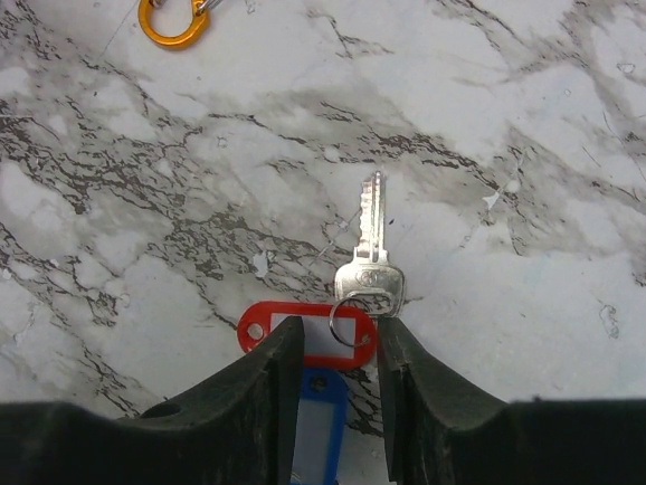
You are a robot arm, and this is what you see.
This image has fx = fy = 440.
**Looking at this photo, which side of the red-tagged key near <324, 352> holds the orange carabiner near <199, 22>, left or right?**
Left.

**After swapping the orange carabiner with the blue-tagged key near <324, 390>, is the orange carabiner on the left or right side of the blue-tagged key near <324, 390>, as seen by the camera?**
Right.

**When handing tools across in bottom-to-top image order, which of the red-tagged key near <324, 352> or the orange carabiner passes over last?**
The orange carabiner.

